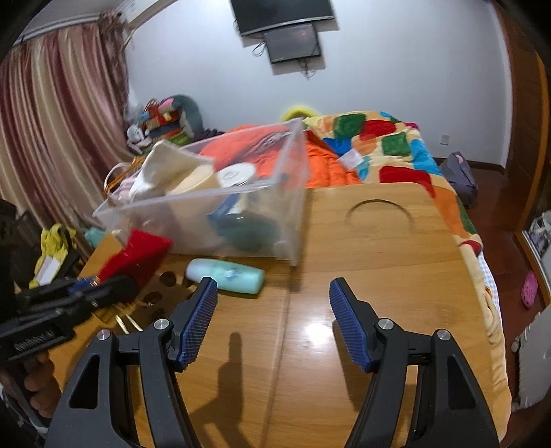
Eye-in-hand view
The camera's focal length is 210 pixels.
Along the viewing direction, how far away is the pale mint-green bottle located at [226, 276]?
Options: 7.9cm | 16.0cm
16.0cm

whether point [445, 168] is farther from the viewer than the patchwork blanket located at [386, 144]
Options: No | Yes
Yes

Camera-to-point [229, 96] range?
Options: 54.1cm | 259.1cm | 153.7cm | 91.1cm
153.7cm

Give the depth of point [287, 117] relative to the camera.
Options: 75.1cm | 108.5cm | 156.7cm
156.7cm

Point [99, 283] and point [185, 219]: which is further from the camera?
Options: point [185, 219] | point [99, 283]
point [185, 219]

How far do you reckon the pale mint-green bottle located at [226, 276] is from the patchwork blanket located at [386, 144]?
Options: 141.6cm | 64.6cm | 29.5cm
64.6cm

